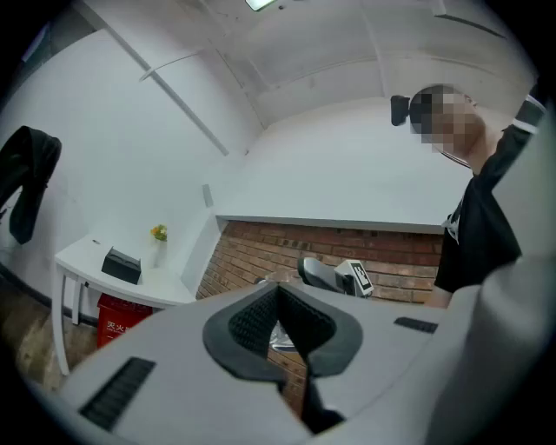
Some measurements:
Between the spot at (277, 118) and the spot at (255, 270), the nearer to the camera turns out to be the spot at (255, 270).
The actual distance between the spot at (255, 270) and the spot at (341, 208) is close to 25.2 inches.
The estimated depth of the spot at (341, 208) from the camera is 23.6 inches.
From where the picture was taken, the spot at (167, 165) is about 34.3 inches away.
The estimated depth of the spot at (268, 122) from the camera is 68.2 inches.
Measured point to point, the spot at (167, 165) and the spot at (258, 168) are 32.3 inches apart.
